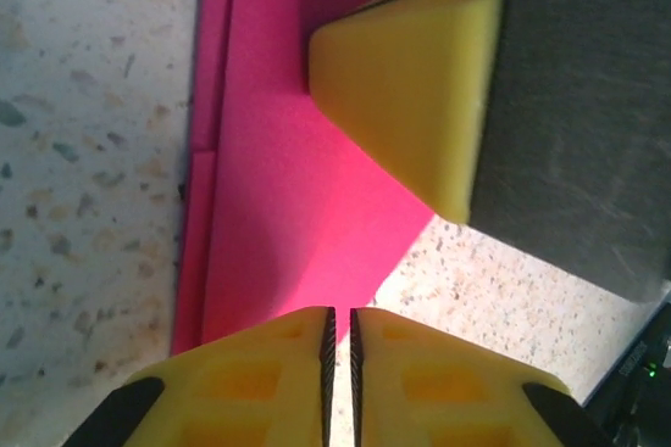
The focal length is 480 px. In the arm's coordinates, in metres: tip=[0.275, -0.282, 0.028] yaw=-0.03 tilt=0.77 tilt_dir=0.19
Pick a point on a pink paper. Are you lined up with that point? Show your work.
Pink paper: at (308, 225)
Spot straight below the gripper: (289, 291)
Error right in the image ≈ 0.006 m
Error up in the image ≈ 0.014 m
Image right, in the arm's axes = (cos(yaw), sin(yaw)) = (cos(-0.03), sin(-0.03)) = (1.000, -0.030)
Image up, in the arm's axes = (-sin(yaw), cos(yaw)) = (0.030, 1.000)
Move = error right × image right + error up × image up = 0.006 × (1.000, -0.030) + 0.014 × (0.030, 1.000) = (0.006, 0.014) m
New position = tip + move = (0.275, -0.282) + (0.006, 0.014) = (0.281, -0.268) m
Length of the move = √(0.006² + 0.014²) = 0.015 m
Lined up (within 0.02 m)? 0.015 < 0.02, so yes
